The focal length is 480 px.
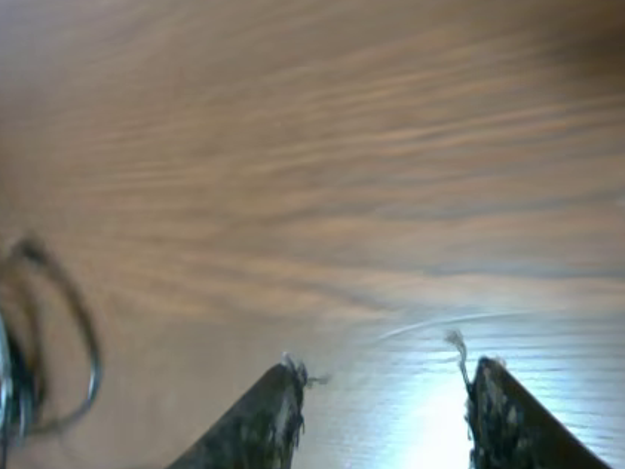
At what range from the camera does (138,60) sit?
29.9 cm

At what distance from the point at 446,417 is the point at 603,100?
15.3 centimetres

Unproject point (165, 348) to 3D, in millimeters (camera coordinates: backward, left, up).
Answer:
(-310, 90, -70)

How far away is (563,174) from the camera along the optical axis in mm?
183

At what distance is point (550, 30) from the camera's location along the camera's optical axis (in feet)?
0.59

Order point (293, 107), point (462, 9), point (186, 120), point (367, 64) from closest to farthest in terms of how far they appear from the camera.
1. point (462, 9)
2. point (367, 64)
3. point (293, 107)
4. point (186, 120)

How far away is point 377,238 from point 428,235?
0.082ft

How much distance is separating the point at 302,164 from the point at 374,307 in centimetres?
8.1

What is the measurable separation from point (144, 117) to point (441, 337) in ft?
0.70

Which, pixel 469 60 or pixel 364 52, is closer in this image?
pixel 469 60

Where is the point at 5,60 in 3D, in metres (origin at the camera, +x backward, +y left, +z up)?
(-0.365, 0.214, 0.123)

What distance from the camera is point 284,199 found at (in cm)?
25.4

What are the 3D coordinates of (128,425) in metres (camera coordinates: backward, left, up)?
(-0.336, 0.121, -0.127)

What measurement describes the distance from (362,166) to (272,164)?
0.05m

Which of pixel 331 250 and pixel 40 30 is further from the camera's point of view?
pixel 40 30

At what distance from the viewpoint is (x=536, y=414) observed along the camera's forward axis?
0.07m

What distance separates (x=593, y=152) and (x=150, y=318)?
265 mm

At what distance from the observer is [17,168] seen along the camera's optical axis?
0.37 m

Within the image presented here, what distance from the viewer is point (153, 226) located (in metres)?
0.30

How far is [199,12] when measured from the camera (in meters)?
0.27

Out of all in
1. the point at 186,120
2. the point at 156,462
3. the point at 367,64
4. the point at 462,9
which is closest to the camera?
the point at 462,9

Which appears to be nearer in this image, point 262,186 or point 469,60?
point 469,60

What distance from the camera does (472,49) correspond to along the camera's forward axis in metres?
0.20
